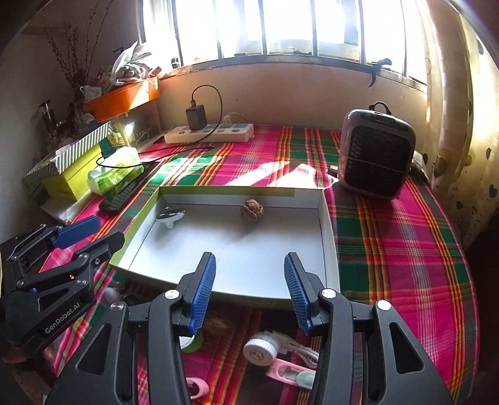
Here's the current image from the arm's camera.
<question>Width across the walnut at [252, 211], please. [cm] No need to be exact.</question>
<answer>3</answer>
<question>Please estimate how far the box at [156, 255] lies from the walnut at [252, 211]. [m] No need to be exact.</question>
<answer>0.13</answer>
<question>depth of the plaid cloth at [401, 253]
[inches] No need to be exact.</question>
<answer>7</answer>
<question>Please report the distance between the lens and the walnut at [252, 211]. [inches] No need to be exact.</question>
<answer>9</answer>
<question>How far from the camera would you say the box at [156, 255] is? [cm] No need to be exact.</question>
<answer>22</answer>
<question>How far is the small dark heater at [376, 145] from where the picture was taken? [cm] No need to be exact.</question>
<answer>21</answer>
